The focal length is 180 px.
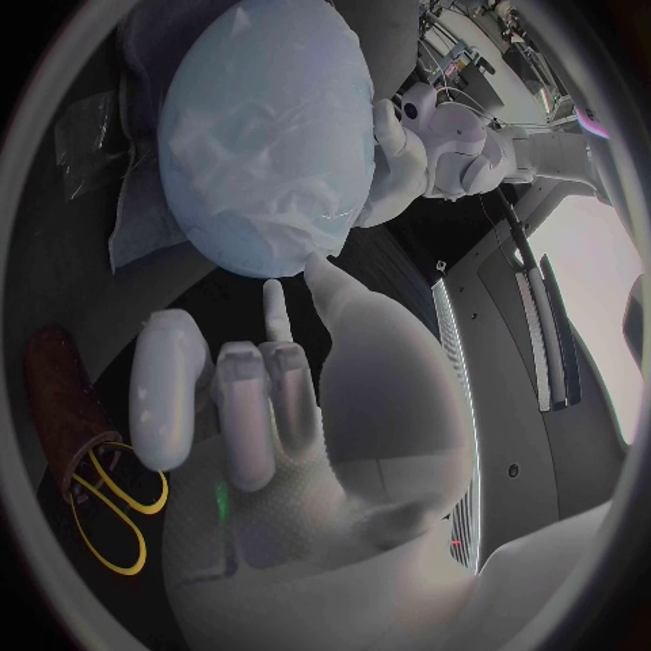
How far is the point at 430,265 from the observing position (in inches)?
90.15

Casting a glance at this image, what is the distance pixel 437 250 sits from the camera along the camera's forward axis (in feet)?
7.147

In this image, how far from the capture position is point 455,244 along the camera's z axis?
80.63 inches

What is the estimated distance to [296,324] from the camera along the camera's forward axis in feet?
2.590

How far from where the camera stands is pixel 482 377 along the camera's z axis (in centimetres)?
108.9

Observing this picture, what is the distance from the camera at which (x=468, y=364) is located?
1.281 metres

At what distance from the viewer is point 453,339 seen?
1583 mm

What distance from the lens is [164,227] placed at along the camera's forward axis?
0.159 m
